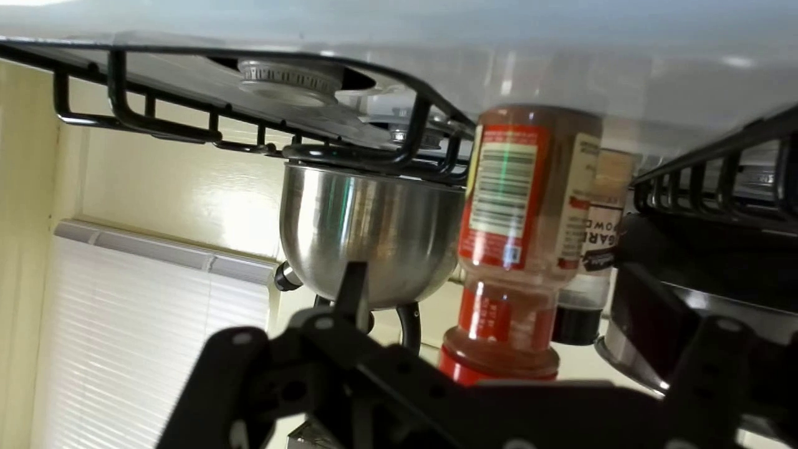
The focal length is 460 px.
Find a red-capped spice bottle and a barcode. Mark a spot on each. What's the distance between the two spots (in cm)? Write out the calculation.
Red-capped spice bottle: at (536, 141), depth ≈ 15.1 cm
Barcode: at (505, 172), depth ≈ 15.6 cm
Offset across the image ≈ 1.3 cm
Depth offset = 15.6 - 15.1 = 0.5 cm
Total distance = sqrt(offset across the image^2 + depth offset^2) = sqrt(1.3^2 + 0.5^2) = 1.4 cm
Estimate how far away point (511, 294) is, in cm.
16.4
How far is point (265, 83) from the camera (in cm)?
25.2
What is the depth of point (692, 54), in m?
0.088
